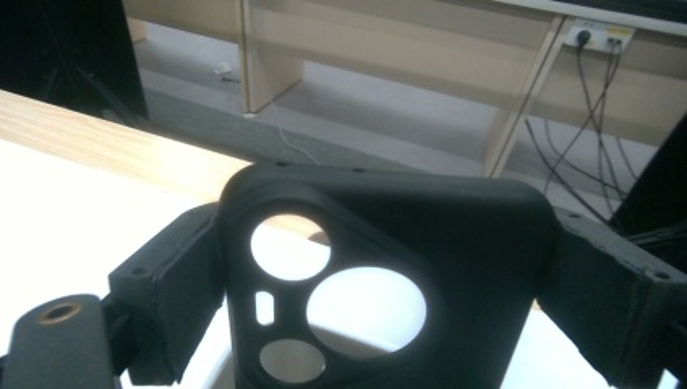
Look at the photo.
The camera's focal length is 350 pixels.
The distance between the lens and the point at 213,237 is 3.3 in.
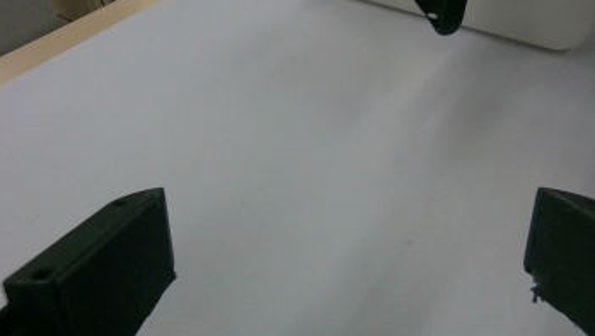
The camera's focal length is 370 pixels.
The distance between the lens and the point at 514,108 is 10.1 in.
